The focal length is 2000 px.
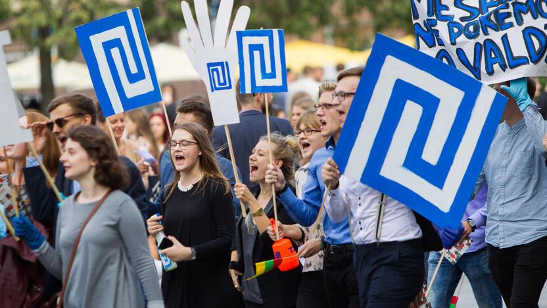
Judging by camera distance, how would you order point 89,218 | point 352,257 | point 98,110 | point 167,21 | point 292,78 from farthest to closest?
point 167,21 → point 292,78 → point 98,110 → point 352,257 → point 89,218

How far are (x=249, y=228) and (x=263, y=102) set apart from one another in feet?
17.0

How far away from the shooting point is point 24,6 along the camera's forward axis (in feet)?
179

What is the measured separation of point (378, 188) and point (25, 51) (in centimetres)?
4850

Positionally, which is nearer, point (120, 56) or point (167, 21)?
point (120, 56)

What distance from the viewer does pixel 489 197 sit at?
13.8 metres

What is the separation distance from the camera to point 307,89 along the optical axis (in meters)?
37.4

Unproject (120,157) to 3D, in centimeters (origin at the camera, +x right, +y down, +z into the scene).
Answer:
(-93, 2, 1220)

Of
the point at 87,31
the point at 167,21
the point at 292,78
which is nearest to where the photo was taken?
the point at 87,31

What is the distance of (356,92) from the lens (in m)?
11.2

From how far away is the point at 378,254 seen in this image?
11.3 metres

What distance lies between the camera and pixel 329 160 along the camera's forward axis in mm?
11406

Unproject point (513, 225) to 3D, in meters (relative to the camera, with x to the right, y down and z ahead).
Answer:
(1.59, 0.47, 13.30)

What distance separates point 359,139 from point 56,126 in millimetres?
2735

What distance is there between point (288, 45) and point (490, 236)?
139ft

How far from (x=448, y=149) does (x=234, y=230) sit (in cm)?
262

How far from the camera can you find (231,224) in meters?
13.4

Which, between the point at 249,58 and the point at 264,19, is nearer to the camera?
the point at 249,58

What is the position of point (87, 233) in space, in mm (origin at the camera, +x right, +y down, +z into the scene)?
(-942, 405, 10164)

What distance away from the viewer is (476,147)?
11086mm

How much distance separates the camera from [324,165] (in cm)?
1154

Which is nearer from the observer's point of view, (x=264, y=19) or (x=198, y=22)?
(x=198, y=22)

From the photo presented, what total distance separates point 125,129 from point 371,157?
13.9m
